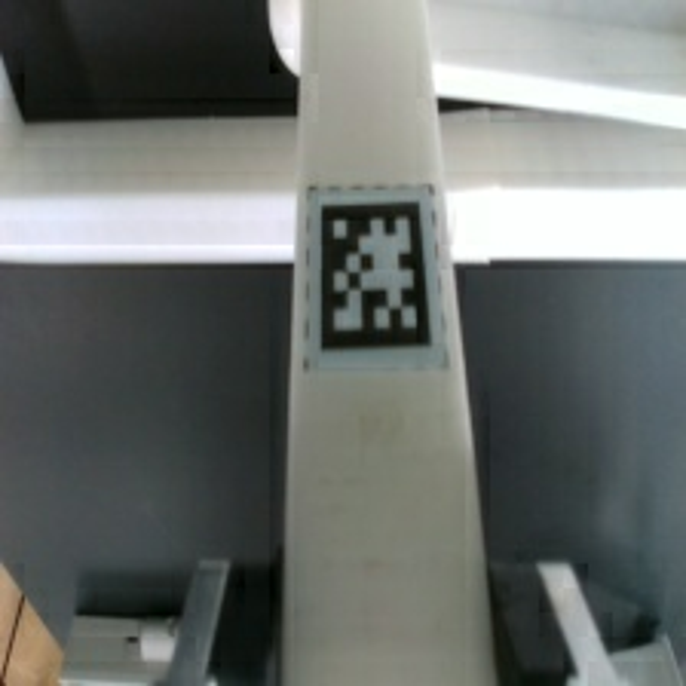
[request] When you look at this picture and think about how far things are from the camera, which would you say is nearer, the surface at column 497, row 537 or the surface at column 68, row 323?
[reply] surface at column 68, row 323
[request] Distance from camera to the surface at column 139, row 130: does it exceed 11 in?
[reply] No
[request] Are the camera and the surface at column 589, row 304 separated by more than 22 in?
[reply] No
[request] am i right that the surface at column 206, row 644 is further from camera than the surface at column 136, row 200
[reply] No
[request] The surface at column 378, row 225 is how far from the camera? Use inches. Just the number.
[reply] 3.5
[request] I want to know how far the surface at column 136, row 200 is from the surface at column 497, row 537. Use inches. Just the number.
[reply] 10.6
